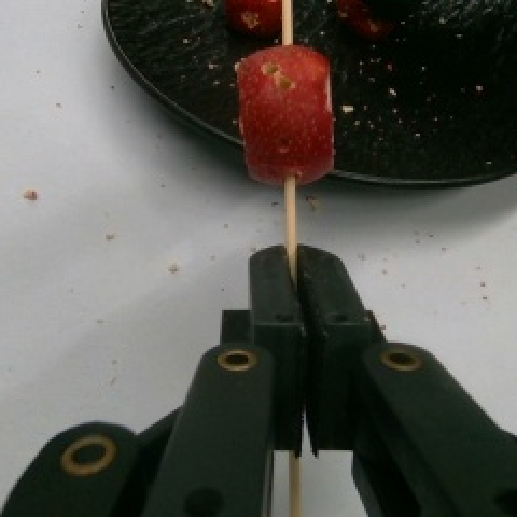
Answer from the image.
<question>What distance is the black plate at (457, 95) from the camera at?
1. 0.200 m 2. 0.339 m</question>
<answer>1</answer>
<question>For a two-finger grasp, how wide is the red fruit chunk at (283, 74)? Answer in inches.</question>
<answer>0.7 in.</answer>
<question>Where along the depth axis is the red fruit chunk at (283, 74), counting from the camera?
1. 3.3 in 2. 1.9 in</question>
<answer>1</answer>
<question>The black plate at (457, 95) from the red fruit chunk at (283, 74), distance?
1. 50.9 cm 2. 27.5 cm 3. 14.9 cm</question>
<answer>3</answer>
